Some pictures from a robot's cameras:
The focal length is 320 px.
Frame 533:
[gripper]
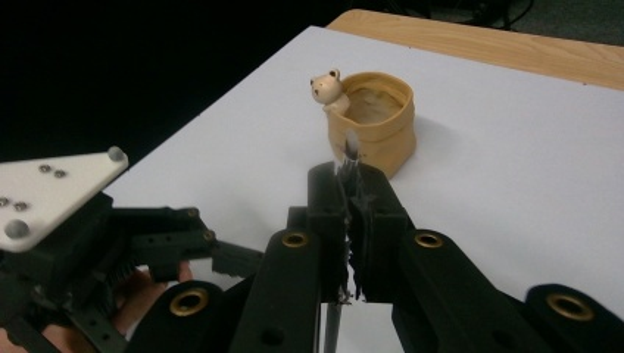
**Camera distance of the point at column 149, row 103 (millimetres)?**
about 1009 millimetres

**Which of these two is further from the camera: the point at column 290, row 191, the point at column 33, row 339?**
the point at column 290, row 191

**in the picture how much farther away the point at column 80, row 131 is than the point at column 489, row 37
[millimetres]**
about 489 millimetres

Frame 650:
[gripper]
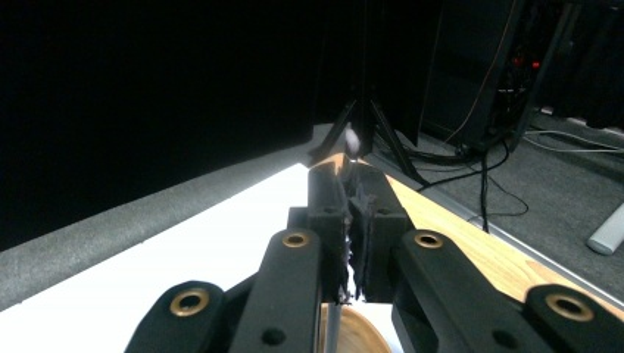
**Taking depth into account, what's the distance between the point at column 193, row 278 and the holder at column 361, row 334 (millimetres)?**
about 203 millimetres

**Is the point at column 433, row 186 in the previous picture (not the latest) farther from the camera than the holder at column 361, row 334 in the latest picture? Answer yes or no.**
yes

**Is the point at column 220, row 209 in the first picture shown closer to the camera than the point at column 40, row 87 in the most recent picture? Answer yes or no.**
yes

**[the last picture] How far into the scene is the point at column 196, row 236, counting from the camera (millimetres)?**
about 398 millimetres

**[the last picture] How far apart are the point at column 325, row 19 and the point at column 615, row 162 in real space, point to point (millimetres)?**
about 1449 millimetres

